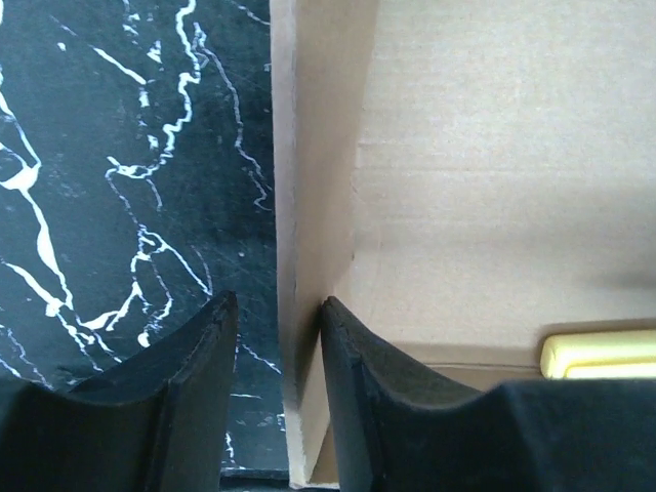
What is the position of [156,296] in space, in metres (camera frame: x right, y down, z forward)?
(-0.076, 0.022, 0.189)

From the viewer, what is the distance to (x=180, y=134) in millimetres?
147

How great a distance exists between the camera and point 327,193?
0.14 m

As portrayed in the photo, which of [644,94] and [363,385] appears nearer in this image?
[363,385]

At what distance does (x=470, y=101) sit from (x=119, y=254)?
0.466 ft

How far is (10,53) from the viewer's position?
130 mm

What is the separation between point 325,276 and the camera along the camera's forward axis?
0.478 feet

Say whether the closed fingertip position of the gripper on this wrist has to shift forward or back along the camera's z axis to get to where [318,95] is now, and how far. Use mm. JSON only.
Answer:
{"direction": "back", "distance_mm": 33}

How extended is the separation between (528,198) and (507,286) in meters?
0.04

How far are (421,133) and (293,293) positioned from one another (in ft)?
0.22

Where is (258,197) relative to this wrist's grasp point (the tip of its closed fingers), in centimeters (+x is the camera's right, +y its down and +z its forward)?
(-0.8, -3.7, 1.3)

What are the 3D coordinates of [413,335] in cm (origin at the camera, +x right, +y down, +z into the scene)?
(3.6, 3.9, 19.4)

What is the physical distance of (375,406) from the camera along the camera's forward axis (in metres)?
0.07

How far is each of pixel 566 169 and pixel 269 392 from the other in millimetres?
165

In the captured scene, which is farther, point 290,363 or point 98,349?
point 98,349

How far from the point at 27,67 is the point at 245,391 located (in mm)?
171

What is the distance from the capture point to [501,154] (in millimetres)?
148

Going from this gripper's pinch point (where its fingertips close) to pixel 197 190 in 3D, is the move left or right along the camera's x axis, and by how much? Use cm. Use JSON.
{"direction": "left", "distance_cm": 3.1}

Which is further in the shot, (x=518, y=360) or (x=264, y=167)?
(x=518, y=360)

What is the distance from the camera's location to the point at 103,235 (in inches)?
6.69

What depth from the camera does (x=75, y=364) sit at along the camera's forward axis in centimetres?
21.5

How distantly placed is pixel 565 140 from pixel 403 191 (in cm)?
5.1

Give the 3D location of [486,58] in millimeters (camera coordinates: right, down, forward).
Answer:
(45, -54, 132)

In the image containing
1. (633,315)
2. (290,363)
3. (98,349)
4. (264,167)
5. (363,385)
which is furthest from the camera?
(98,349)

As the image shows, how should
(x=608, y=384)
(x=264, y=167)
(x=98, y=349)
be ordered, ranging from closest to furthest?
(x=608, y=384) → (x=264, y=167) → (x=98, y=349)

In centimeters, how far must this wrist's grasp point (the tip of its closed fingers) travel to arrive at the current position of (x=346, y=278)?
3.4

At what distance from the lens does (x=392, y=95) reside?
0.452 feet
